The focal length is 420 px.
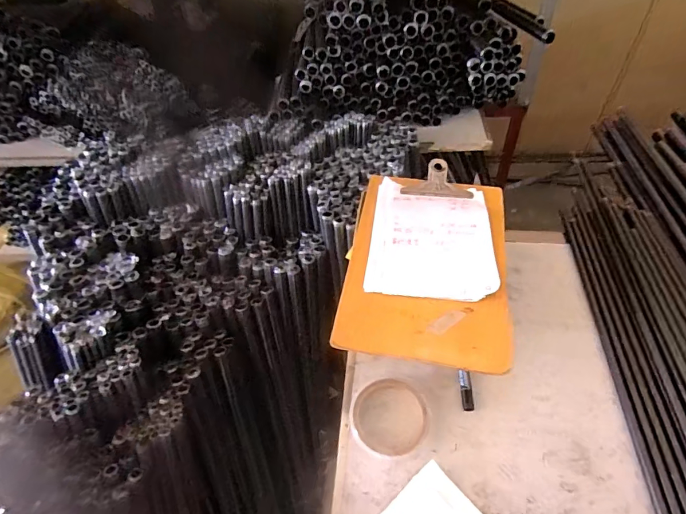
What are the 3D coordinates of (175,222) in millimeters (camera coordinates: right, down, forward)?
(-328, -67, 819)

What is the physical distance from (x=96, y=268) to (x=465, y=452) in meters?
0.687

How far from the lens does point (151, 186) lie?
828mm

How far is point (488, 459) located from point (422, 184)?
0.366 meters

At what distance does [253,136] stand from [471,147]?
0.446 meters

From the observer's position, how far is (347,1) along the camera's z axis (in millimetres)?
686

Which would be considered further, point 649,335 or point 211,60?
point 211,60

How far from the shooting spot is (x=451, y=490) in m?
0.461

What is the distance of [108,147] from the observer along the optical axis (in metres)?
0.862

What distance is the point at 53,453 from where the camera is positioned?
1.864 feet

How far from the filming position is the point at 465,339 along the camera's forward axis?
1.513 feet

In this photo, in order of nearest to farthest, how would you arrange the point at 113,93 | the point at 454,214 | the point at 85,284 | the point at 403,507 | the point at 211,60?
1. the point at 403,507
2. the point at 454,214
3. the point at 85,284
4. the point at 113,93
5. the point at 211,60

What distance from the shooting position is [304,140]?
2.727 feet

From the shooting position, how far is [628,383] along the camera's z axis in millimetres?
524

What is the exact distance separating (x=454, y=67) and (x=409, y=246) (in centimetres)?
47.6

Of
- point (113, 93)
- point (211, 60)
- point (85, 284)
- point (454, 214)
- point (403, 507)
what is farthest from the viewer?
point (211, 60)

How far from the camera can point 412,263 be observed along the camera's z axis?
52.6cm

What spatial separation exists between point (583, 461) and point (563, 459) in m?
0.022

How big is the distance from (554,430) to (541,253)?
10.83 inches

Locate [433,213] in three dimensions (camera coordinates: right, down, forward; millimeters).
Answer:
(124, -60, 574)

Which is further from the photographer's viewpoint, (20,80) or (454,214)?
(20,80)

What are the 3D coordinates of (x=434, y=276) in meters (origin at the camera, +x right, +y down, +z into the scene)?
(0.112, 0.023, 0.511)

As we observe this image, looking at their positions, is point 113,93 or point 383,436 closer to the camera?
point 383,436
